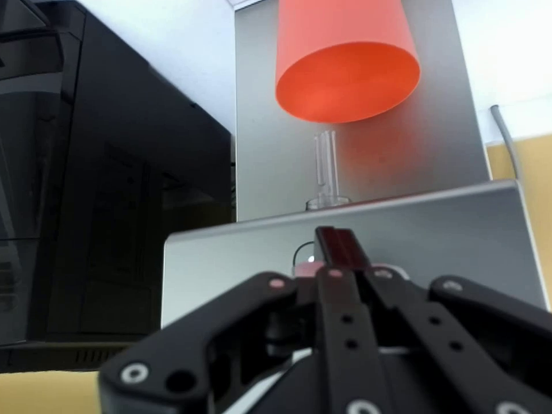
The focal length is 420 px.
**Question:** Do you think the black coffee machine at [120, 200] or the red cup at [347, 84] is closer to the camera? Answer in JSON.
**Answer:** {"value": "red cup"}

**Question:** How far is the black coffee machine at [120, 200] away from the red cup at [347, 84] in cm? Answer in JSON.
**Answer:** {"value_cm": 25.3}

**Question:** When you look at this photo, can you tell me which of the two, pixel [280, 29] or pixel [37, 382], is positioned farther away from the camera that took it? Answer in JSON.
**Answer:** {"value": "pixel [37, 382]"}

